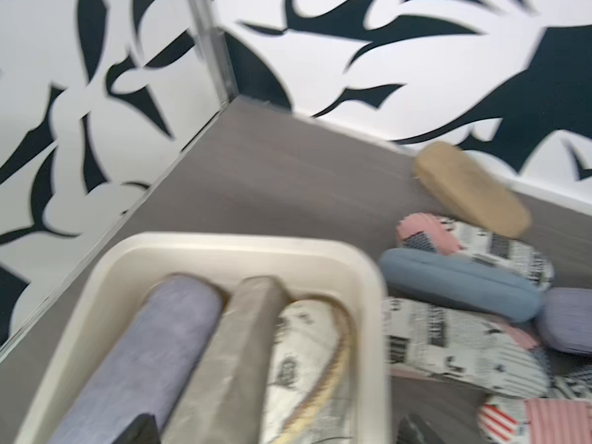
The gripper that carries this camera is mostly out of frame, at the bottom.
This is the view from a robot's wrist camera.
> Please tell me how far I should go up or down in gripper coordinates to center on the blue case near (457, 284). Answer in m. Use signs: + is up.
-0.104
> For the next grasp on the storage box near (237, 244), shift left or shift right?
left
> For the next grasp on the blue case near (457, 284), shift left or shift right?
right
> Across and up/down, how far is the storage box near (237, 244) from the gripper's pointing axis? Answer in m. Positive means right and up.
-0.039, -0.037
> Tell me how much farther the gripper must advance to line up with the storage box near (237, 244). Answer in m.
0.177
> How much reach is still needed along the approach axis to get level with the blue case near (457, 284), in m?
0.226
